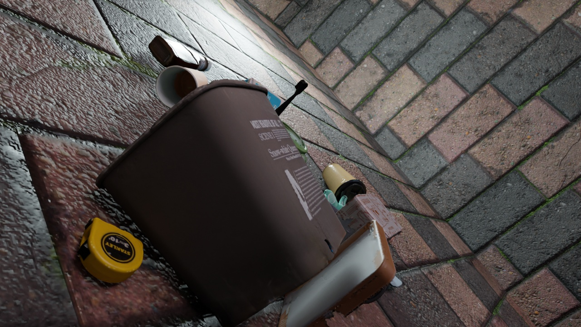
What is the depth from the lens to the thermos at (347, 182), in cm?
113.3
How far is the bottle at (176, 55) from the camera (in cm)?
97.0
